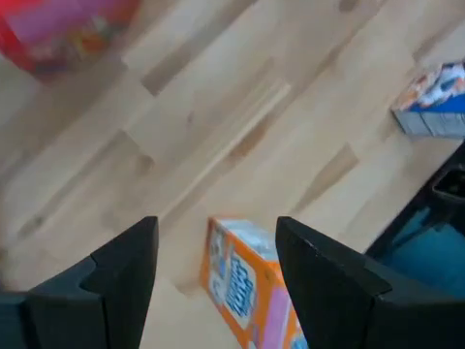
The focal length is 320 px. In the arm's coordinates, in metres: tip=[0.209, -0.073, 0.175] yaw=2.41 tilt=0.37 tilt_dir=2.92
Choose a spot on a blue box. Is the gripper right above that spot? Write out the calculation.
Blue box: at (448, 106)
Going straight down, the gripper lands at: (137, 164)
Error right in the picture: about 0.297 m
Error up in the picture: about 0.053 m
Picture right, in the arm's axes = (cos(yaw), sin(yaw)) = (cos(2.41), sin(2.41)) = (-0.744, 0.668)
Picture up, in the arm's axes = (-sin(yaw), cos(yaw)) = (-0.668, -0.744)
Move = error right * picture right + error up * picture up = 0.297 * (-0.744, 0.668) + 0.053 * (-0.668, -0.744) = (-0.256, 0.159) m
New position = tip + move = (0.209, -0.073) + (-0.256, 0.159) = (-0.047, 0.086) m
Distance to move = sqrt((-0.256)^2 + 0.159^2) = 0.301 m
Lined up (within 0.02 m)? 0.301 >= 0.02, so no
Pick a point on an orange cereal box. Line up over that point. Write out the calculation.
Orange cereal box: at (243, 284)
Going straight down, the gripper lands at: (137, 164)
Error right in the picture: about 0.068 m
Error up in the picture: about -0.089 m
Picture right, in the arm's axes = (cos(yaw), sin(yaw)) = (cos(2.41), sin(2.41)) = (-0.744, 0.668)
Picture up, in the arm's axes = (-sin(yaw), cos(yaw)) = (-0.668, -0.744)
Move = error right * picture right + error up * picture up = 0.068 * (-0.744, 0.668) + (-0.089) * (-0.668, -0.744) = (0.009, 0.112) m
New position = tip + move = (0.209, -0.073) + (0.009, 0.112) = (0.218, 0.039) m
Distance to move = sqrt(0.009^2 + 0.112^2) = 0.112 m
Lined up to begin with (within 0.02 m)? 0.112 >= 0.02, so no
